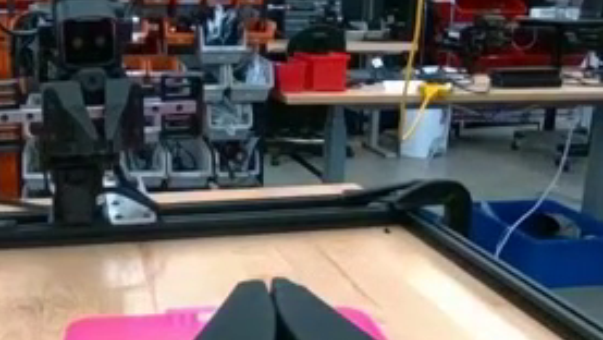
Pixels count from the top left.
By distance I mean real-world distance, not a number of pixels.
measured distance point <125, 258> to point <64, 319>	13.8 centimetres.
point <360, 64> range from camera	322.7 centimetres.
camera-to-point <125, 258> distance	66.8 centimetres.
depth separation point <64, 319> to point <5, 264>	9.7 centimetres.
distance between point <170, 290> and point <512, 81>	243.5 centimetres.
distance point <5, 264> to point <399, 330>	36.2 centimetres.
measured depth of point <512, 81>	282.4 centimetres.
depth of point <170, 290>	60.3 centimetres.
